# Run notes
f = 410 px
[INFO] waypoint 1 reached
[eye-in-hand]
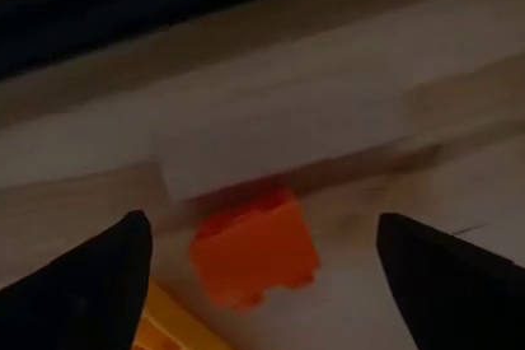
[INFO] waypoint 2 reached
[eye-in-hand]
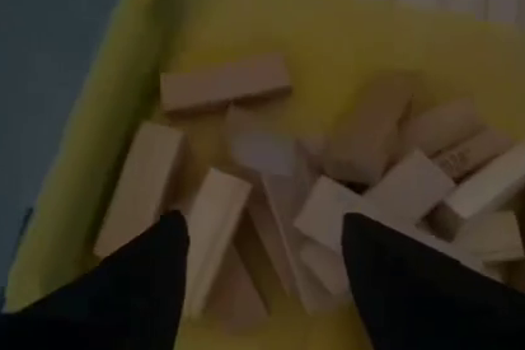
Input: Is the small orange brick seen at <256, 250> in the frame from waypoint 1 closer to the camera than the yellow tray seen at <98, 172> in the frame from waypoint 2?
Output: yes
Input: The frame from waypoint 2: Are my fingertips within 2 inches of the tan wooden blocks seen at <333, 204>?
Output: no
